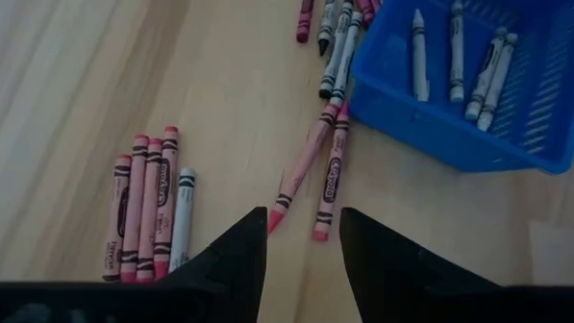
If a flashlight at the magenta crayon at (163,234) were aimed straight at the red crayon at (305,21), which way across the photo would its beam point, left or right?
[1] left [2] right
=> 2
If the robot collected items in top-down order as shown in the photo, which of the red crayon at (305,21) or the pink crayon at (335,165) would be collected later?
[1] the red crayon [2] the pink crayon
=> 2
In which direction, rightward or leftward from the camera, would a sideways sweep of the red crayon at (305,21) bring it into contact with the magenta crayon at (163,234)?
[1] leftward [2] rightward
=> 1
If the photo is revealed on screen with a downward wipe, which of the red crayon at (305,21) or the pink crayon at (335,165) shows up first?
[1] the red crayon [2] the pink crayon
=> 1
